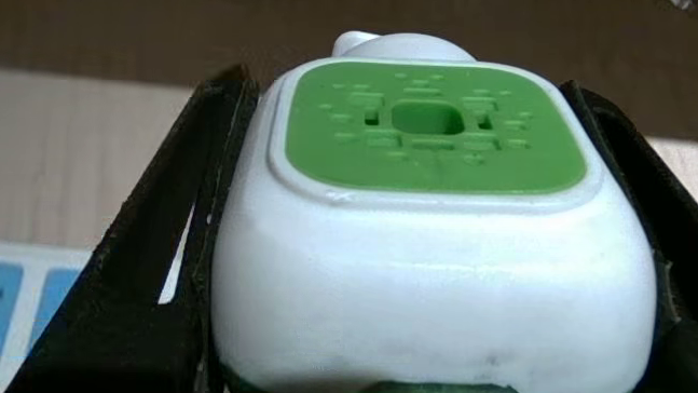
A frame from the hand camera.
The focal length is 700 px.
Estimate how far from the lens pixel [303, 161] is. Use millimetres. I'd say 78 millimetres.
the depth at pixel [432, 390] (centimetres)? 7.1 centimetres or so.
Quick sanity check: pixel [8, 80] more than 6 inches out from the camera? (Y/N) Y
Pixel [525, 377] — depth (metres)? Somewhere near 0.072 metres.
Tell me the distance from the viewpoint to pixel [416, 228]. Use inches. Roughly 2.9 inches from the viewpoint.
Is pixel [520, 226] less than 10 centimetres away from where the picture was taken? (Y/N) Y
